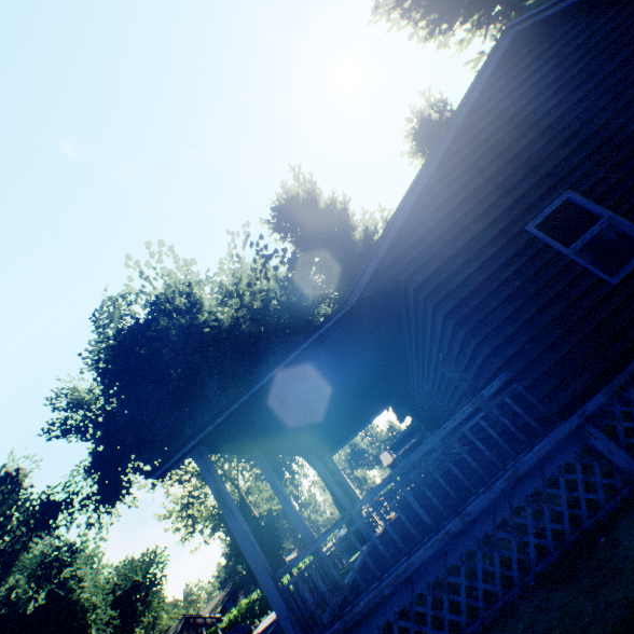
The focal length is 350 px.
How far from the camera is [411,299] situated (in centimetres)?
673

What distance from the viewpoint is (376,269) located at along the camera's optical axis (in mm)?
6093

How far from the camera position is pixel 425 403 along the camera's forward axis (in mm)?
16317

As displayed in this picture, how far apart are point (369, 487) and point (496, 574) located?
73446mm

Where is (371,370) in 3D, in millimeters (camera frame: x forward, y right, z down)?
(10033, 1569, 1565)

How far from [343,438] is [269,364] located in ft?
48.1

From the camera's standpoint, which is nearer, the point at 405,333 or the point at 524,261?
the point at 524,261

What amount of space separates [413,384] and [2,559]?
114 feet

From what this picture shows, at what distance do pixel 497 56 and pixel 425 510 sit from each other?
10073 mm

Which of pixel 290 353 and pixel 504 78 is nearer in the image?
pixel 290 353

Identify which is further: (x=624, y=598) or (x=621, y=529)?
(x=621, y=529)

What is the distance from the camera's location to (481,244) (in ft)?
20.4

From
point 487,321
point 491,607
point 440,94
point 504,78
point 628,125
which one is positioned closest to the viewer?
point 491,607

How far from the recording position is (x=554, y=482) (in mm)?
6957

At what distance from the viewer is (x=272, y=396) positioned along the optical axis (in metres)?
6.75

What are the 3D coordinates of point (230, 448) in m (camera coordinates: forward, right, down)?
(7.25, -1.86, 2.80)

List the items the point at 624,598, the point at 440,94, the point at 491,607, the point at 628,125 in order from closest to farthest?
the point at 624,598 < the point at 491,607 < the point at 628,125 < the point at 440,94

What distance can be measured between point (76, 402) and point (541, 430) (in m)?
35.2

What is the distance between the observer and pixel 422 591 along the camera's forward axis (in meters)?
4.68

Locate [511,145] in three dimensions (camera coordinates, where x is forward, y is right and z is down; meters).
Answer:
(6.81, 3.73, -3.29)

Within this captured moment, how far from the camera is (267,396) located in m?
6.61

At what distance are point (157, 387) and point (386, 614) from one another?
20594 mm

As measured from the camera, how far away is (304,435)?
10.4 metres
